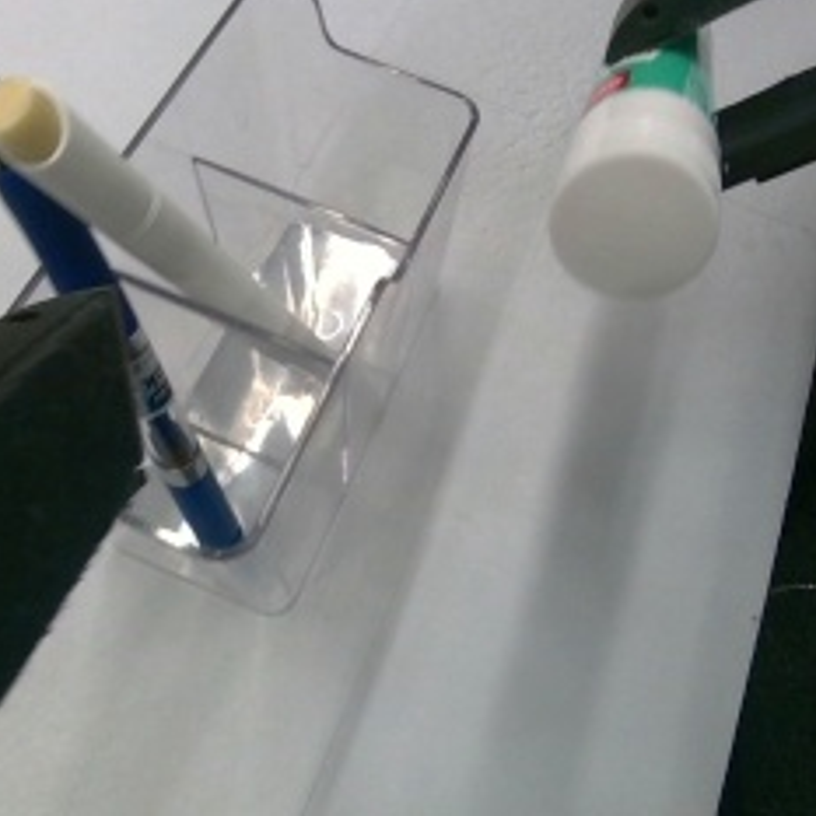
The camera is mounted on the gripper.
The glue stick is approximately 2.4 centimeters in width.
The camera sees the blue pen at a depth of 13.5 centimeters.
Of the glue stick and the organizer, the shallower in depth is the glue stick.
